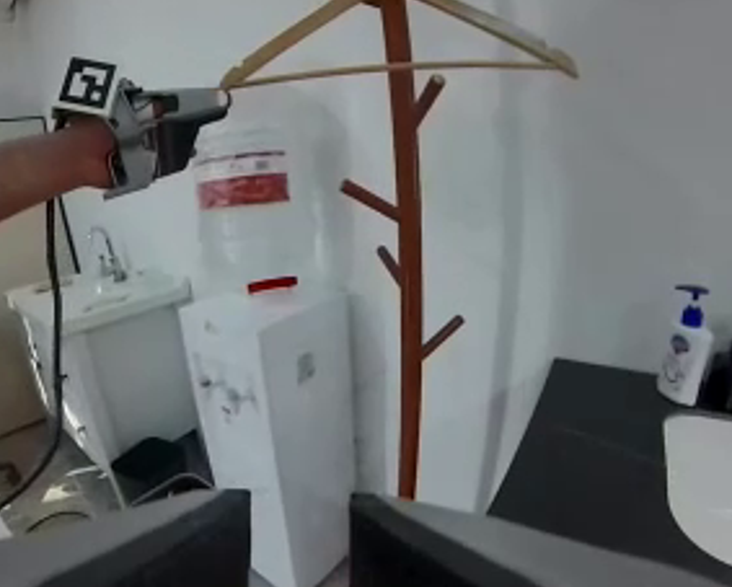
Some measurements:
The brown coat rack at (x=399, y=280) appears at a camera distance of 55 cm.
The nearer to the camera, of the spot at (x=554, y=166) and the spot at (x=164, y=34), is the spot at (x=554, y=166).
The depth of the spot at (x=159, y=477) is 107 cm.
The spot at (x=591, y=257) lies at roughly 63 cm from the camera.
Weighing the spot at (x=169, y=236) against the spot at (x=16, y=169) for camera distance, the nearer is the spot at (x=16, y=169).
